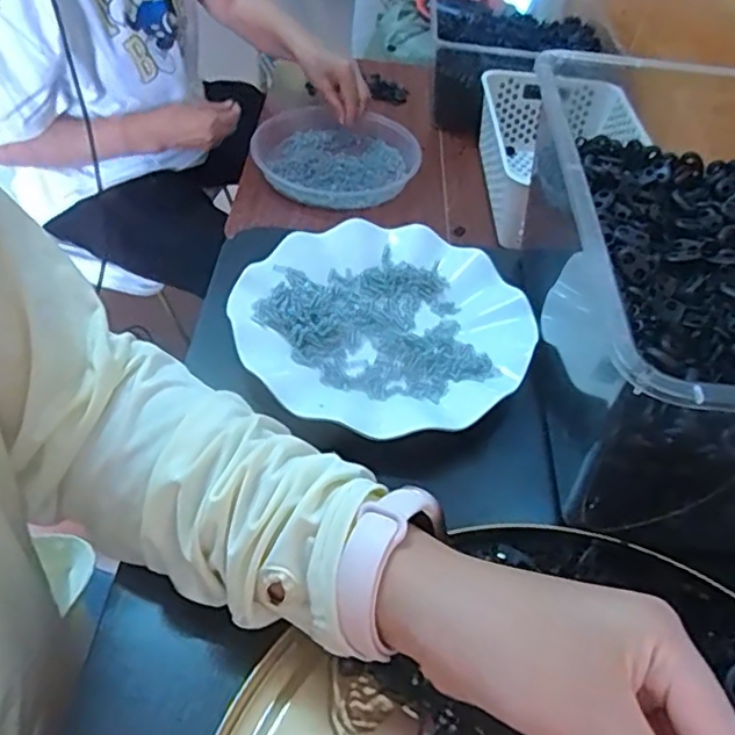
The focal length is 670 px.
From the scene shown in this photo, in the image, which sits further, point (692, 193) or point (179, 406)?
point (692, 193)

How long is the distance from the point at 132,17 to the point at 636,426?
938 mm

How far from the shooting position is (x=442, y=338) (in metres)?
0.44

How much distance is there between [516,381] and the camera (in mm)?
393

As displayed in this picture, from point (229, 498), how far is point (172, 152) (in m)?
0.89

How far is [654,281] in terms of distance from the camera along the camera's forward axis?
1.182ft

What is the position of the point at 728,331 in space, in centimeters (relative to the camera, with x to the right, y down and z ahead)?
(18.7, -1.9, 34.6)

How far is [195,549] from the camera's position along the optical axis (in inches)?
11.07

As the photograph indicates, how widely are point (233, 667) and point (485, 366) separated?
0.700 feet

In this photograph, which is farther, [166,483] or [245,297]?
[245,297]

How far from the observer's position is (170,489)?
11.24 inches

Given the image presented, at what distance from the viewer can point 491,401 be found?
0.39m

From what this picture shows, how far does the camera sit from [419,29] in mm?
1452

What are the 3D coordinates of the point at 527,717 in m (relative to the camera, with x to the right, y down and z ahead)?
(0.051, 0.110, 0.219)

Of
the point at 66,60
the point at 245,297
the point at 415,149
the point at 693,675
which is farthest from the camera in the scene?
the point at 415,149

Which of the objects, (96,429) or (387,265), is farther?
(387,265)

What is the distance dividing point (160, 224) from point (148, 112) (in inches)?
7.31

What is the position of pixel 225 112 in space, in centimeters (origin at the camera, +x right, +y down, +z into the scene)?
(-21.5, -39.0, 100.5)

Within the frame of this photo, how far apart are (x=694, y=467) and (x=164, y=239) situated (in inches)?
32.12

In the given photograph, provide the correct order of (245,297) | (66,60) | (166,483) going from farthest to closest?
(66,60) > (245,297) > (166,483)

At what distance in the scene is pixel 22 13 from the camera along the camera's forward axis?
80.2 centimetres

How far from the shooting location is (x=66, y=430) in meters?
0.30

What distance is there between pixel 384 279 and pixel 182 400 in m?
0.20
